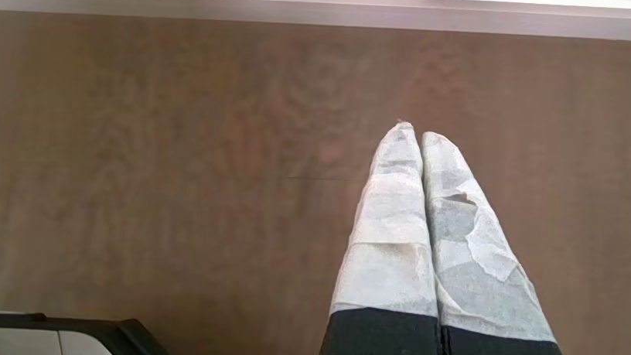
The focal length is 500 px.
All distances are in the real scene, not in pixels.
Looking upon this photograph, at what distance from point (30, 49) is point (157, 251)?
13.99 inches

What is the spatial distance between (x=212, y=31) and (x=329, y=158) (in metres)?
0.255

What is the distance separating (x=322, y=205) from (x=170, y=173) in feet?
0.695

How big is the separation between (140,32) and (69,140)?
0.599 feet

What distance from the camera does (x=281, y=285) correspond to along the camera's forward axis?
0.658m

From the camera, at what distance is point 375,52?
27.55 inches

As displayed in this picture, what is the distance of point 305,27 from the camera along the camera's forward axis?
2.366 ft

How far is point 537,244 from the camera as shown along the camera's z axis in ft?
2.063

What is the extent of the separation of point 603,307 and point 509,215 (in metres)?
0.167

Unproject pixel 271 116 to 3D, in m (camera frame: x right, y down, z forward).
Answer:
(-0.059, -0.085, 0.702)

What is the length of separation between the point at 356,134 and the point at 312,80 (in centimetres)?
10.1

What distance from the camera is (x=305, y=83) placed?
2.314 feet

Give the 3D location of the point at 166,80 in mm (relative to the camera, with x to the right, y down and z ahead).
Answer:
(-208, -138, 731)

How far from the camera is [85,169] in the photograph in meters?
0.718

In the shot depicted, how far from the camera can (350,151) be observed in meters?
0.678

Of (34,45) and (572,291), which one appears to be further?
(34,45)

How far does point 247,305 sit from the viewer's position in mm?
658

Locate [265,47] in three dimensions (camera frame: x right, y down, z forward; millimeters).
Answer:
(-70, -186, 722)

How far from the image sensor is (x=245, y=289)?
662mm
